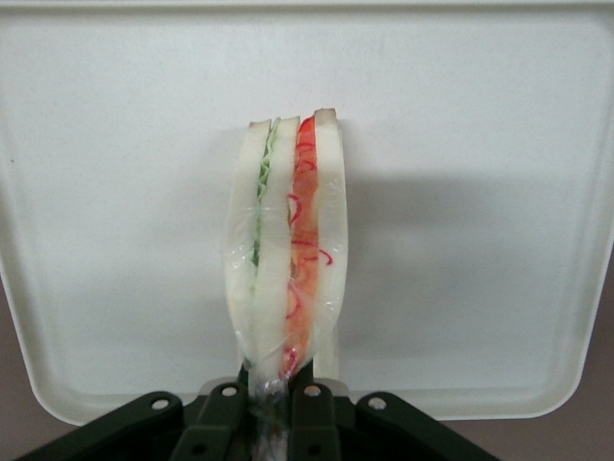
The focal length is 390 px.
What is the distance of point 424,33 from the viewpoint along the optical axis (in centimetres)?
21.2

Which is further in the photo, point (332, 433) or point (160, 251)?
point (160, 251)

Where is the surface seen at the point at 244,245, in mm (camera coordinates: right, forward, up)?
(-22, 139, -5)

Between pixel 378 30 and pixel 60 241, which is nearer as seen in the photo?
pixel 378 30

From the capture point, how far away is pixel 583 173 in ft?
0.767

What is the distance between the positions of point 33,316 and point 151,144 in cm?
14.7

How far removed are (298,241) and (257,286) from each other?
0.022m

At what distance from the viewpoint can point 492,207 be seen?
240mm

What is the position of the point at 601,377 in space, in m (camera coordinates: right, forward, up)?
(0.214, 0.277, -0.107)

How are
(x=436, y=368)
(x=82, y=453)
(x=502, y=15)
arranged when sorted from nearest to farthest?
1. (x=82, y=453)
2. (x=502, y=15)
3. (x=436, y=368)

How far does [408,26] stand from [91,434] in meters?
0.227

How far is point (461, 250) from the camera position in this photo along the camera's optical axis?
9.77 inches

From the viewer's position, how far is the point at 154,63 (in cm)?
21.7

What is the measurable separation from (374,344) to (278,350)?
0.524ft

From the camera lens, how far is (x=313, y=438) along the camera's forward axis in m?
0.089

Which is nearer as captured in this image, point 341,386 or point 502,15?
point 341,386

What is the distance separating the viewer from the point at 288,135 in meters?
0.175

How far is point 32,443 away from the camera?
29.5 centimetres

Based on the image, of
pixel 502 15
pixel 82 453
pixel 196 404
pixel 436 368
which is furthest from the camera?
pixel 436 368

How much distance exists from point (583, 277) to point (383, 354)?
142mm

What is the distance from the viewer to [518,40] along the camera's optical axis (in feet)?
0.699

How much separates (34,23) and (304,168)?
176 millimetres

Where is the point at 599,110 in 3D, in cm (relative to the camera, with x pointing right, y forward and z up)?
(17.0, 22.4, 6.9)
